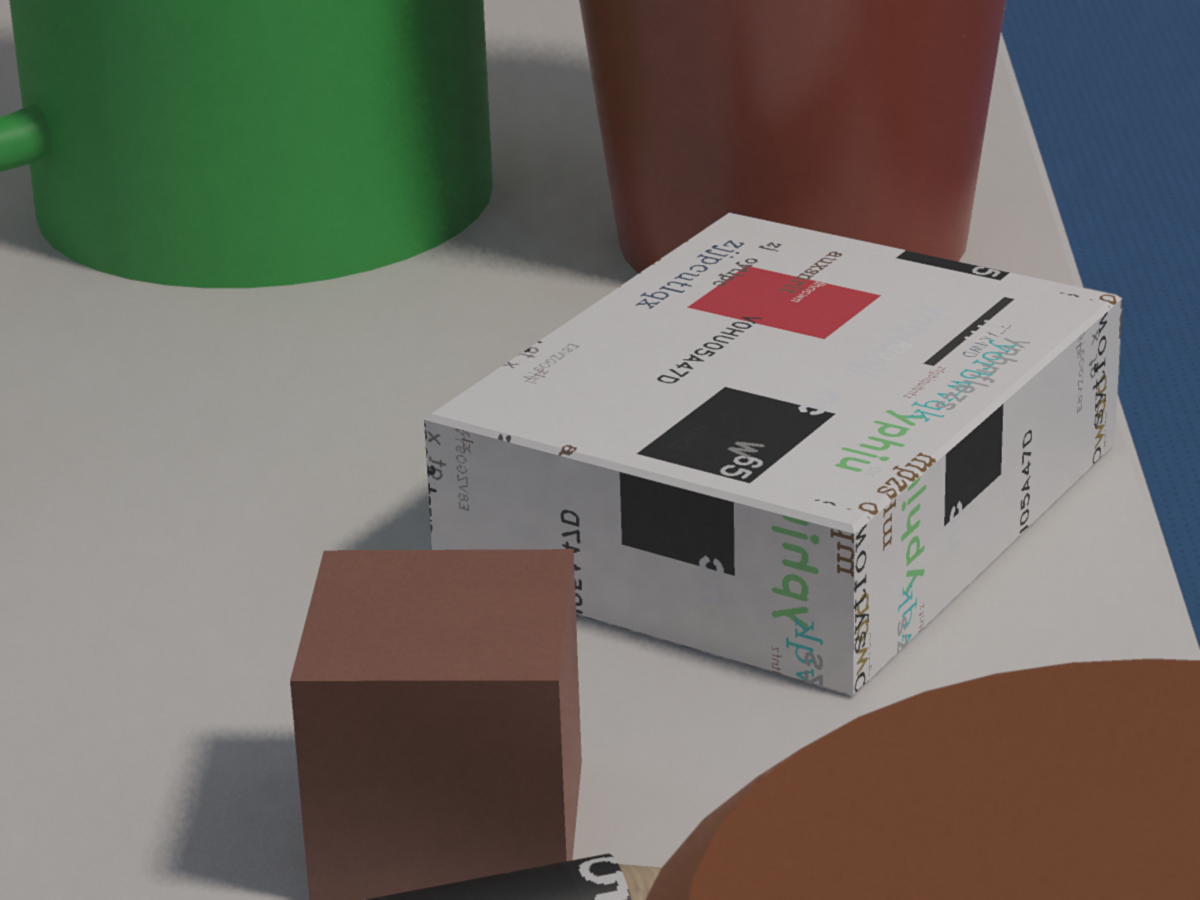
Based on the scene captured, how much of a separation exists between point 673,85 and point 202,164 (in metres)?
0.086

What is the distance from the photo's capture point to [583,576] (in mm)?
444

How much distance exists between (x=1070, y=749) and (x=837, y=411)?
235 mm

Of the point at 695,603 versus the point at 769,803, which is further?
the point at 695,603

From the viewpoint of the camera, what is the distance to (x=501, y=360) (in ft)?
1.729

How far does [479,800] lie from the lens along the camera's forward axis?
37.9 cm

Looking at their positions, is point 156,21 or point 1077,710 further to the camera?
point 156,21

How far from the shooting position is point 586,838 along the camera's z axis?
1.305ft

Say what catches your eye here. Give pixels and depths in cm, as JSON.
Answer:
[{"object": "block", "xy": [436, 718], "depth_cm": 37.4}]

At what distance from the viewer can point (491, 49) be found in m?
0.667

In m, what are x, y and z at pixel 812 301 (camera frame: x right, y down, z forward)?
(0.033, -0.023, 0.480)

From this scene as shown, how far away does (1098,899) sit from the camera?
7.70 inches

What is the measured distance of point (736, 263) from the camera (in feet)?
1.619

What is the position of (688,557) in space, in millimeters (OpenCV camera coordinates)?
(12, 15, 432)

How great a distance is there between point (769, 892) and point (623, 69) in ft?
1.142

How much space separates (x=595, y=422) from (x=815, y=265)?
0.211ft

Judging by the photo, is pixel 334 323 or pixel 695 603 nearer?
pixel 695 603

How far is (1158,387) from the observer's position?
242.8 cm
